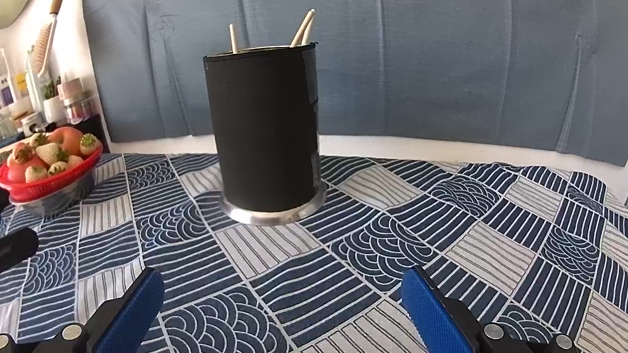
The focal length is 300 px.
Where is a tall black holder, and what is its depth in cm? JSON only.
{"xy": [262, 93], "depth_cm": 23.1}
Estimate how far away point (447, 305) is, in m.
0.07
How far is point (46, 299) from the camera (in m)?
0.20
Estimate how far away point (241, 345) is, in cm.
17.0
